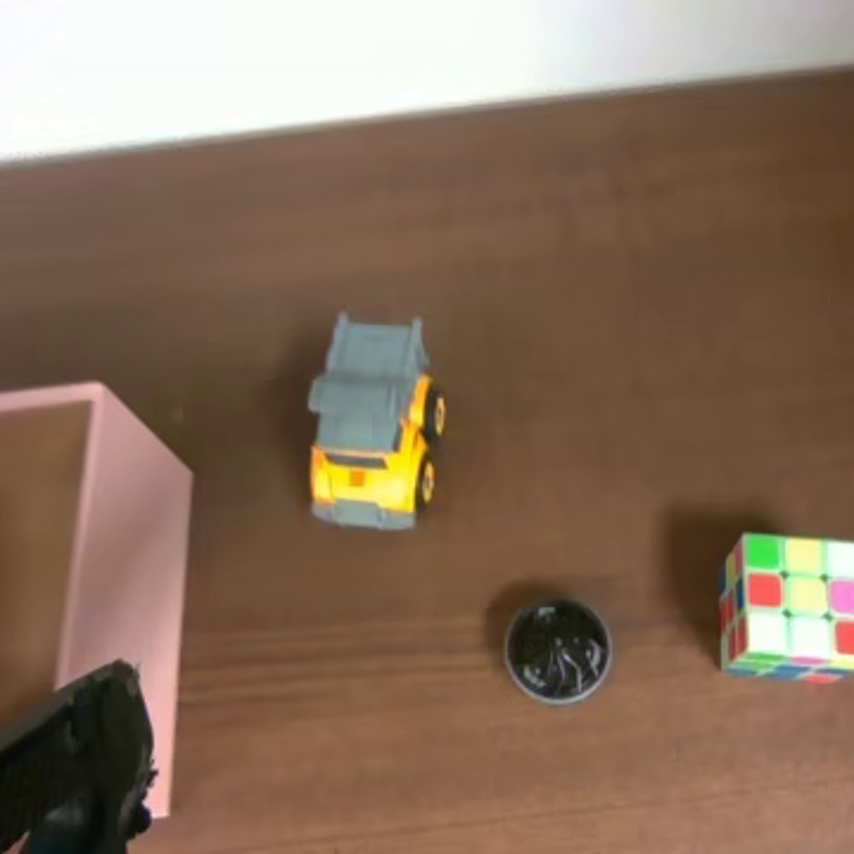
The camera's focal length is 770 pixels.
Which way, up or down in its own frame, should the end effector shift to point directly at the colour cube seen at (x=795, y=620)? Move the gripper down.
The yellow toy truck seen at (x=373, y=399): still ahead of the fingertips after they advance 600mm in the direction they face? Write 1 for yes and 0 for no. 0
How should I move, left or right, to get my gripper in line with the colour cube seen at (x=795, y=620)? Right, I think.
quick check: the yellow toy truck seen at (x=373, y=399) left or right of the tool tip left
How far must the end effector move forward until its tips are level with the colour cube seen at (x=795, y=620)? About 20.7cm.
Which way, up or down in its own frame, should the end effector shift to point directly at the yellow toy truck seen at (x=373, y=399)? You'd move down.
